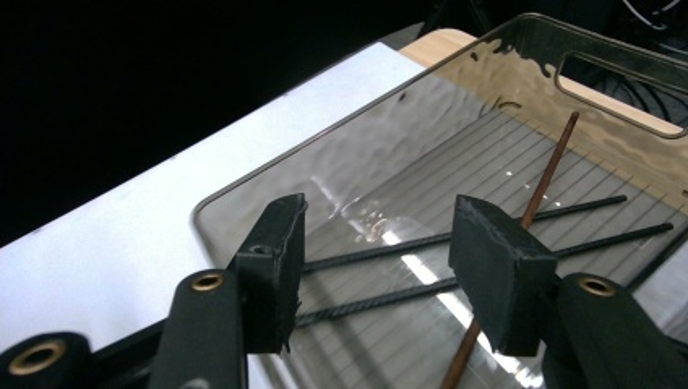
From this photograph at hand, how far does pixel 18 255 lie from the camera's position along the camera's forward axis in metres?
0.29

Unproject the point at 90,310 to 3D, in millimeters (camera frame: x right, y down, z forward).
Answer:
(-181, 83, 249)

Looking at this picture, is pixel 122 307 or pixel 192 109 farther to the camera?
pixel 192 109

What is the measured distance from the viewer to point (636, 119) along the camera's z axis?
228mm

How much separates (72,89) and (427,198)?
0.47 m

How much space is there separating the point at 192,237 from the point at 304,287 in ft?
0.35

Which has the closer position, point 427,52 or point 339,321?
point 339,321

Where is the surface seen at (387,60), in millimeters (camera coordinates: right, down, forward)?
(45, -138, 364)

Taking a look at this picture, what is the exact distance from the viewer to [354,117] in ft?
0.69

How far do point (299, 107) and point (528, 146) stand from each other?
0.670 feet

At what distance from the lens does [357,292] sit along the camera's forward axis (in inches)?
8.64

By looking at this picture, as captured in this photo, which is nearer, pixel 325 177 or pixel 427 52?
pixel 325 177

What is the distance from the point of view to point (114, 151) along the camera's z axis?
52.1 cm

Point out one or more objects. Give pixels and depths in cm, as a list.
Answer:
- brown chopstick [552,170]: 24.6 cm

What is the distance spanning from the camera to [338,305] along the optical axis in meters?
0.22

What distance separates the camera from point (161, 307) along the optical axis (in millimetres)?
241

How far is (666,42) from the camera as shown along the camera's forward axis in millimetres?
1188
